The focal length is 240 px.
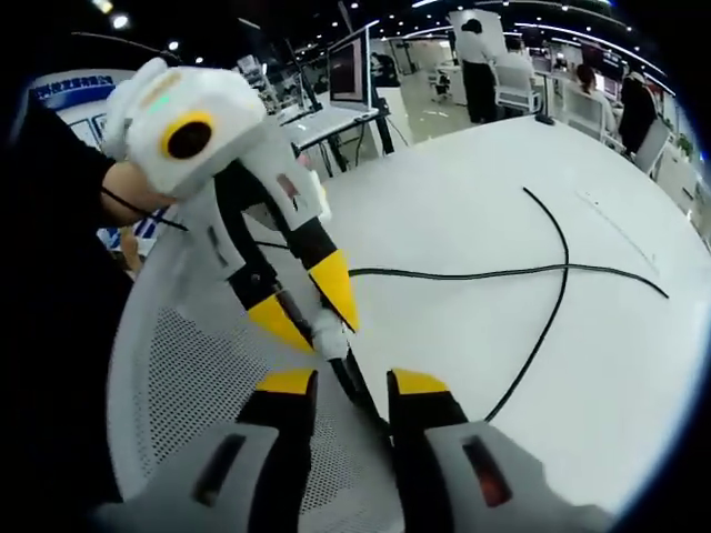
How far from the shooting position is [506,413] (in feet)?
0.596

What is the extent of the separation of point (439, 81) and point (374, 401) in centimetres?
477.6

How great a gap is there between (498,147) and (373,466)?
2.531ft

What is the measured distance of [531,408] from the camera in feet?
0.564

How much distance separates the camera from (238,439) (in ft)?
0.166

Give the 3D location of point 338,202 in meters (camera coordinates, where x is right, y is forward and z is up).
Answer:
(-0.040, 0.526, 0.156)

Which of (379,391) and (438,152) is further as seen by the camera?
(438,152)

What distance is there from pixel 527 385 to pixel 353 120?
62.0 cm

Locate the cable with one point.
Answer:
(348, 379)

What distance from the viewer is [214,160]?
0.320ft

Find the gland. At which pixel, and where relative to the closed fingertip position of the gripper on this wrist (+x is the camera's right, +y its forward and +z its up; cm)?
(330, 334), offset (-1.8, -0.2, 2.7)

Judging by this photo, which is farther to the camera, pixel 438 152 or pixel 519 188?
pixel 438 152

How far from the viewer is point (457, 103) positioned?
3062 mm

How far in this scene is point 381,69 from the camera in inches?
136.69

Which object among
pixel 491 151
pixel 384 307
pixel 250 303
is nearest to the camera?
pixel 250 303

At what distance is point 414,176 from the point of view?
20.29 inches

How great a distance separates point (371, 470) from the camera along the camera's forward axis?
185mm

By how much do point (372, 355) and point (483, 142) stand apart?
67.0 cm

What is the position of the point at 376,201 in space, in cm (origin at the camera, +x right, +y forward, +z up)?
(4.4, 48.6, 14.7)
